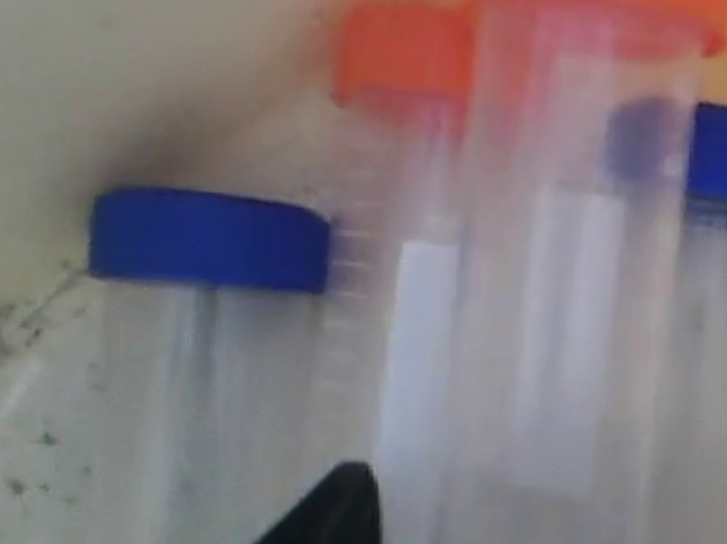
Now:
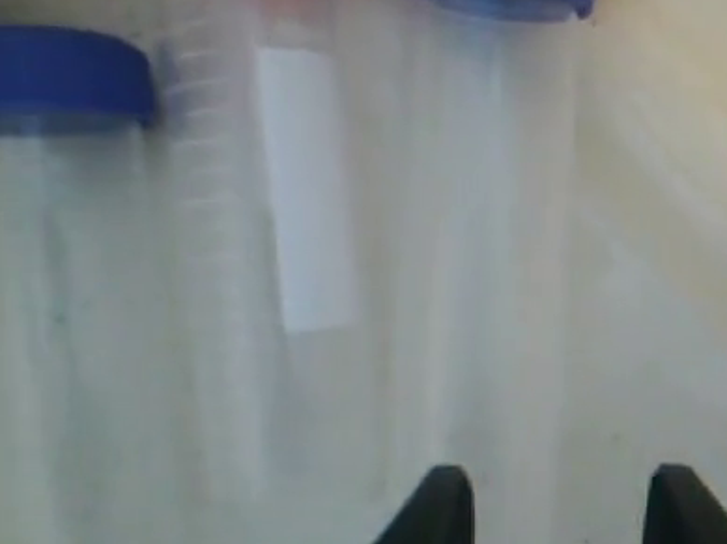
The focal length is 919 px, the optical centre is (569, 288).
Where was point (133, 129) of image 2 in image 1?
[303, 297]
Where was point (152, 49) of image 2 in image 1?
[333, 219]
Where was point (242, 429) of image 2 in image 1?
out of view
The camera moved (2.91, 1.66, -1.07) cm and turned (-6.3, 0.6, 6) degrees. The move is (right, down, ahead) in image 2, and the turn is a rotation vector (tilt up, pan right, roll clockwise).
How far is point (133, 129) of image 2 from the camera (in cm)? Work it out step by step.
In image 1: (303, 297)
Lens distortion: small
With the camera's turn undone = (303, 297) rotated by (6.3, -0.6, -6) degrees = (289, 224)
Shift in x = 289 - 133 = 156 px
Pixels from centre = 289 - 569 = -280 px
Depth = (focal length · move right - pixels from centre · move ahead) / shift = (919 · 2.91 - (-280) · (-1.07)) / 156 = (2674.29 - 299.6) / 156 = 2374.69 / 156 = 15.2 cm
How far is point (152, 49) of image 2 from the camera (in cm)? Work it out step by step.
In image 1: (333, 219)
Lens distortion: small
With the camera's turn undone = (333, 219) rotated by (6.3, -0.6, -6) degrees = (308, 142)
Shift in x = 308 - 152 = 156 px
Pixels from centre = 308 - 569 = -261 px
Depth = (focal length · move right - pixels from centre · move ahead) / shift = (919 · 2.91 - (-261) · (-1.07)) / 156 = (2674.29 - 279.27) / 156 = 2395.02 / 156 = 15.4 cm
